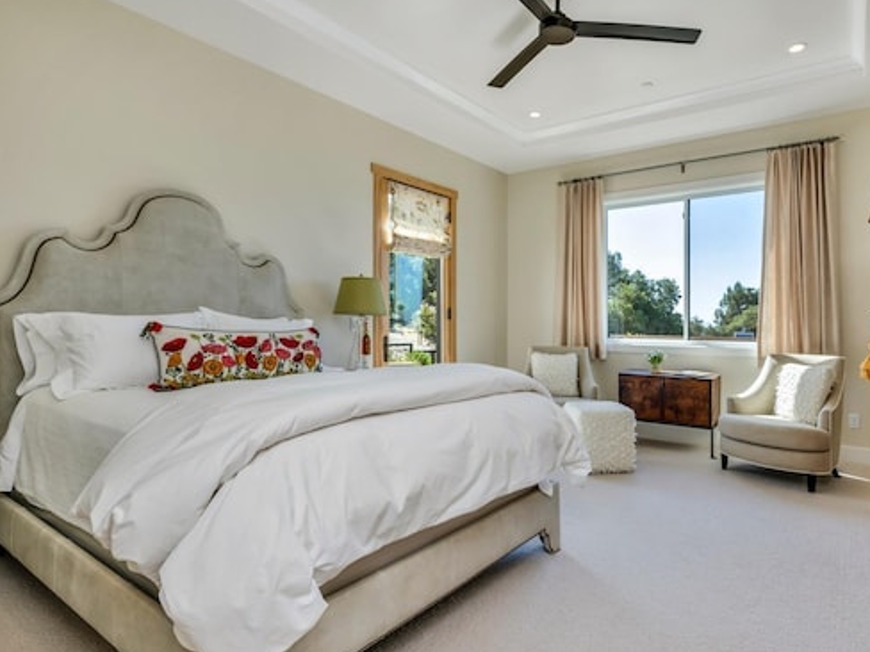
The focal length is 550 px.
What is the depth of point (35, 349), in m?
2.543
